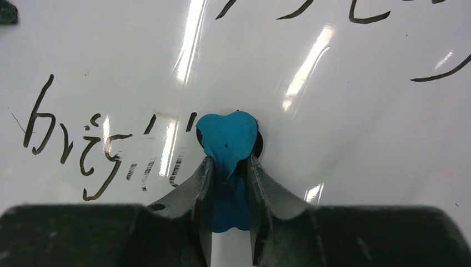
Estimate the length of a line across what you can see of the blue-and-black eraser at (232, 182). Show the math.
Physical size ~ 6.6 cm
Endpoints: (225, 115), (238, 228)
Size in the image = sqrt((238 - 225)**2 + (228 - 115)**2) = 114 px
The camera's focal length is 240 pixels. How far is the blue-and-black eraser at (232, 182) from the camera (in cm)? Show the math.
Distance = focal length * physical size / size in the image = 240 * 6.6 / 114 = 13.9 cm
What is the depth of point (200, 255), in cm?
8.1
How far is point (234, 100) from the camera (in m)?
0.153
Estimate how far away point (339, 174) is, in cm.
14.8
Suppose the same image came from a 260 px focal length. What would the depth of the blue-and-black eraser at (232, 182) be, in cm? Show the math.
Distance = focal length * physical size / size in the image = 260 * 6.6 / 114 = 15.1 cm
